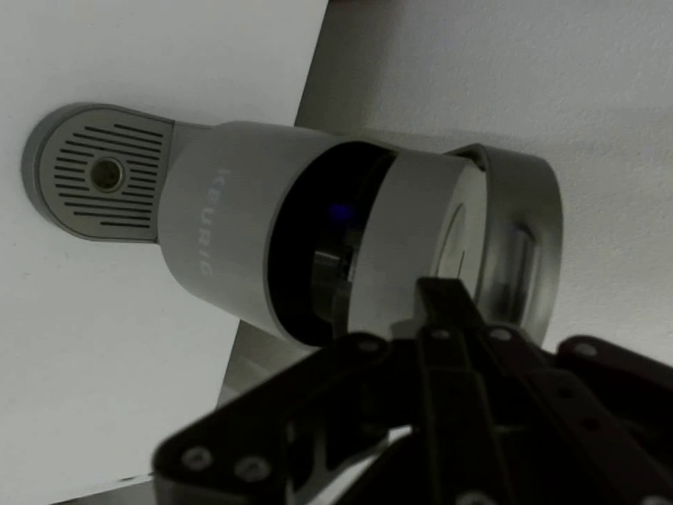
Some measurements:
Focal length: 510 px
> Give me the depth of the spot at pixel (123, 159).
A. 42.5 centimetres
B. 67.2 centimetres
A.
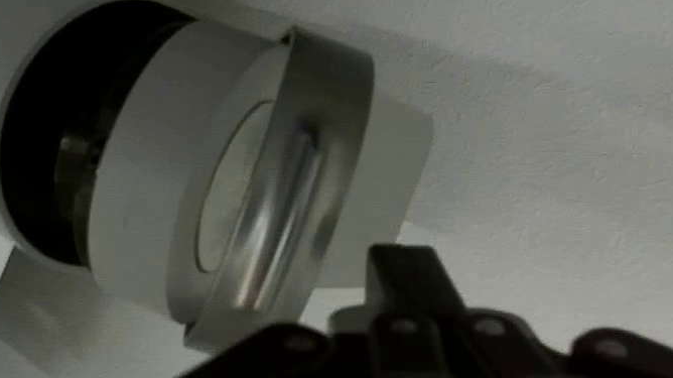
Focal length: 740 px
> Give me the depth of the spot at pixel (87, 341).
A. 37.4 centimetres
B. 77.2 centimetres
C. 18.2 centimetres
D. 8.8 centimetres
B.
